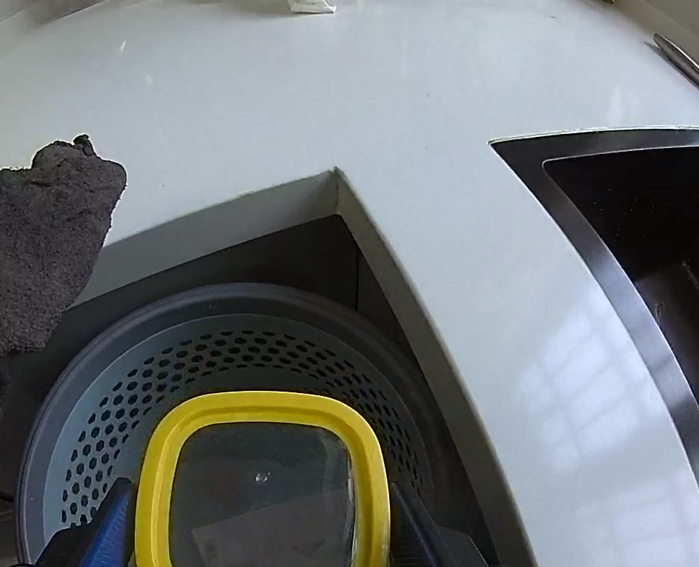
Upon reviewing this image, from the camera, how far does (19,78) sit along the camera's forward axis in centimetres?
38.0

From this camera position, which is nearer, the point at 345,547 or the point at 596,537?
the point at 345,547

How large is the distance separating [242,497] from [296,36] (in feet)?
1.210

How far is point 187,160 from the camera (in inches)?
9.94

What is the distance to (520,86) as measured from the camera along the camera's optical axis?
0.311 meters

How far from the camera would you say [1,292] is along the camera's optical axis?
0.097 meters

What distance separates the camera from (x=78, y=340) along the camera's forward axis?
274mm

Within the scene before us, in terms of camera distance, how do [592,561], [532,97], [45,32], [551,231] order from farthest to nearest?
1. [45,32]
2. [532,97]
3. [551,231]
4. [592,561]

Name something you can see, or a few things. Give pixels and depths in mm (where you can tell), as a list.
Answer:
- white counter (259, 123): 272 mm
- grey perforated round bin (111, 397): 279 mm
- dark sink (689, 235)

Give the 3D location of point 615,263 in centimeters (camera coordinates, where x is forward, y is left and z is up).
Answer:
(21.3, -14.2, 1.8)

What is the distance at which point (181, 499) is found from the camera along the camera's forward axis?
95mm

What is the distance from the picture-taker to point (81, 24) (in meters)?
0.461

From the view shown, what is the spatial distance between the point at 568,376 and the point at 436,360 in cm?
5.9

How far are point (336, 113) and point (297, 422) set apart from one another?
0.714ft

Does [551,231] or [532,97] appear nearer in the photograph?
[551,231]

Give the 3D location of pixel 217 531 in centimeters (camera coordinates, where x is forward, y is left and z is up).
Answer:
(9.1, 3.0, -5.7)

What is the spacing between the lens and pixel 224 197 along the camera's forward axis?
0.763 feet

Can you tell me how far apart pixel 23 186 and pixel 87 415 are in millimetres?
203
